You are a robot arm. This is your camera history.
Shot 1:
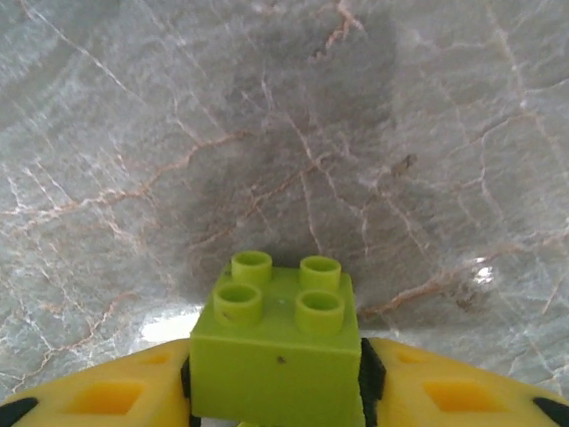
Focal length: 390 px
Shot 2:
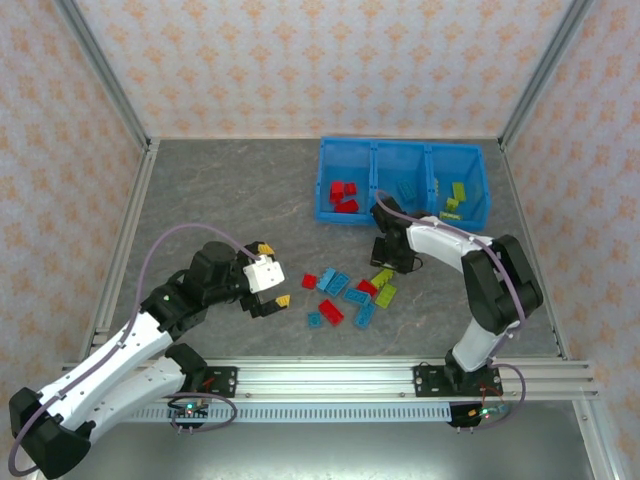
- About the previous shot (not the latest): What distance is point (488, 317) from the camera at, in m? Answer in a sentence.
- That's 0.099 meters.
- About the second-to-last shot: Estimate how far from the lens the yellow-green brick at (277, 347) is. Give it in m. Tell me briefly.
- 0.072 meters from the camera.
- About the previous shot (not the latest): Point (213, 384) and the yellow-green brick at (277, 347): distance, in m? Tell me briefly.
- About 0.015 meters apart.
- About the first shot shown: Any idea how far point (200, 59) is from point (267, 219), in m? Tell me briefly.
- approx 0.040 meters
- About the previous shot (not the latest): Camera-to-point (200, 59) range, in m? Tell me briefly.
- Maybe 0.086 meters.
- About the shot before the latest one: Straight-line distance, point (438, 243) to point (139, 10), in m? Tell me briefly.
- Around 0.086 meters, point to point.
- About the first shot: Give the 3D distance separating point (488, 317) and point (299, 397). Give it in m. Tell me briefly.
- About 0.056 meters apart.
